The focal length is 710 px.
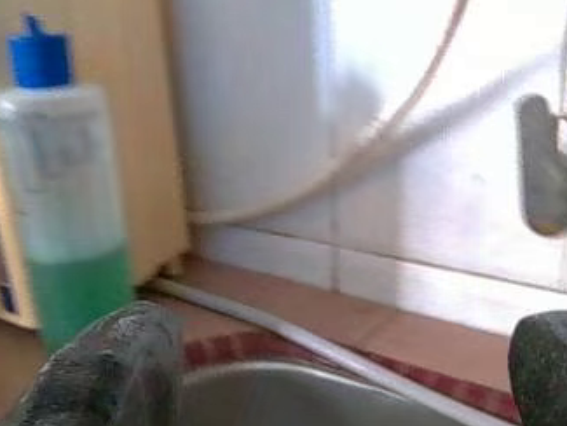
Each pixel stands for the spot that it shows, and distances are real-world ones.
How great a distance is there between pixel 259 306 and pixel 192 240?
110 millimetres

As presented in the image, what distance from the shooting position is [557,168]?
33.2cm

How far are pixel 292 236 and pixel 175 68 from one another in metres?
0.16

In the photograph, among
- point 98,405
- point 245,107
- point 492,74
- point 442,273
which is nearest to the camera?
point 98,405

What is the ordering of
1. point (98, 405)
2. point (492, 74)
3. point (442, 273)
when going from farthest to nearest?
point (442, 273) > point (492, 74) > point (98, 405)

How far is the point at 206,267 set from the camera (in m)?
0.57

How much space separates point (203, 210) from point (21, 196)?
0.20 meters

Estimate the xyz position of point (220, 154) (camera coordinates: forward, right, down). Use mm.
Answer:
(546, -48, -44)

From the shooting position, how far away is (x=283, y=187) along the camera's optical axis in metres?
0.52

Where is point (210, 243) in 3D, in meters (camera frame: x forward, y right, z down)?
(0.578, -0.060, 0.026)

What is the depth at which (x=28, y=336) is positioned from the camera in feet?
1.52

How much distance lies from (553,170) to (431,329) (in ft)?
0.54

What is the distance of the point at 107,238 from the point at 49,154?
0.186 ft

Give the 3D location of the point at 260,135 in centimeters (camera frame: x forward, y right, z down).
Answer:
(52.0, -1.6, -5.6)

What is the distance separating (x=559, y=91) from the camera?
1.273ft

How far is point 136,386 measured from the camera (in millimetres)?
72

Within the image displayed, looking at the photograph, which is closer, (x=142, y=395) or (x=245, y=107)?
(x=142, y=395)

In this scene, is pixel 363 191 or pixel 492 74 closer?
pixel 492 74

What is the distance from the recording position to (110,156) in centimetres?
39.5

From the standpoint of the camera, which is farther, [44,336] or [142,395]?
[44,336]

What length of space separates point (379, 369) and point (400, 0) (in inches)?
8.69

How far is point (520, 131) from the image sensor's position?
339 mm

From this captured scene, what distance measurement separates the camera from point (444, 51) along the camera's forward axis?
420 millimetres
